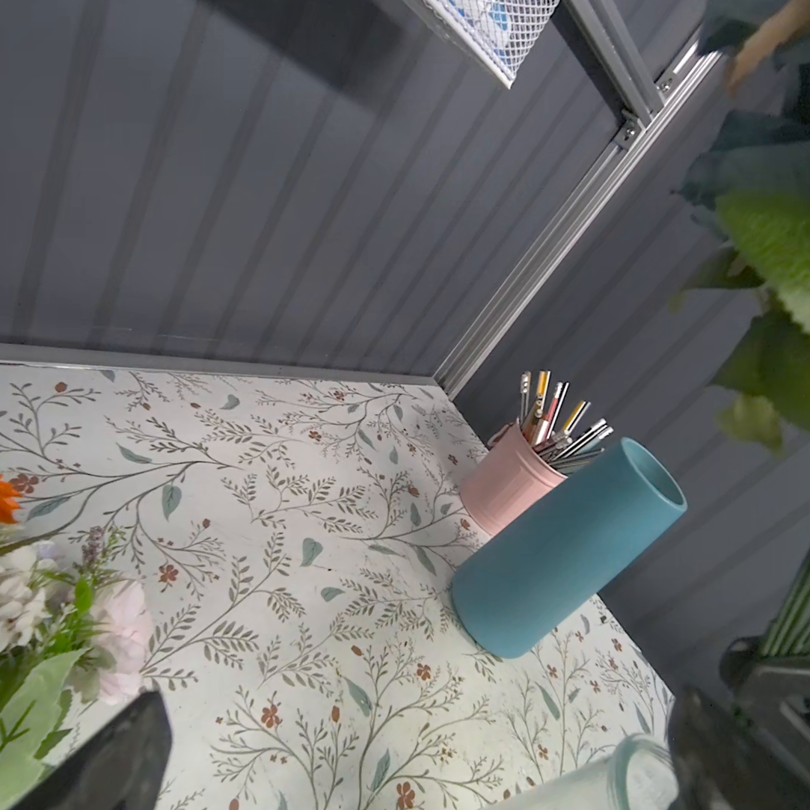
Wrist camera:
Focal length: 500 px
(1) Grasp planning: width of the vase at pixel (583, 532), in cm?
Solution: 8.6 centimetres
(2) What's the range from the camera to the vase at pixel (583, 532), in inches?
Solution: 15.6 inches
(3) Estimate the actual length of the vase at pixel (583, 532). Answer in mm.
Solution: 218 millimetres
